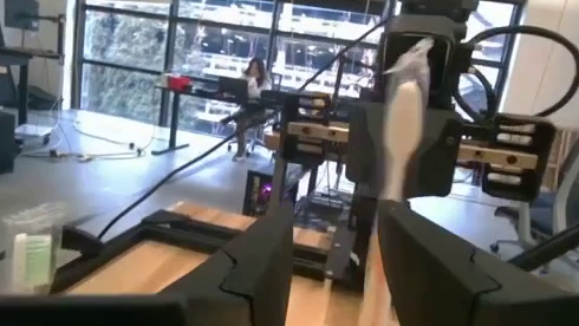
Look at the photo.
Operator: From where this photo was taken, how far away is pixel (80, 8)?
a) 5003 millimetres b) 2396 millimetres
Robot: a
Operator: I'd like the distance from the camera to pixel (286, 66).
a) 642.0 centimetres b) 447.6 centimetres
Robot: b
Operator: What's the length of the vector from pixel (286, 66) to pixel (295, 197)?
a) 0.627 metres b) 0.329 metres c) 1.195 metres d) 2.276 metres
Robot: d
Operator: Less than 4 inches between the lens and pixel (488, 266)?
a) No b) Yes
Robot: b
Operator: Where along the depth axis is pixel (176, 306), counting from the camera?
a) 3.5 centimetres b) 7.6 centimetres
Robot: a
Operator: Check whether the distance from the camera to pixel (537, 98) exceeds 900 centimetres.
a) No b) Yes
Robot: a
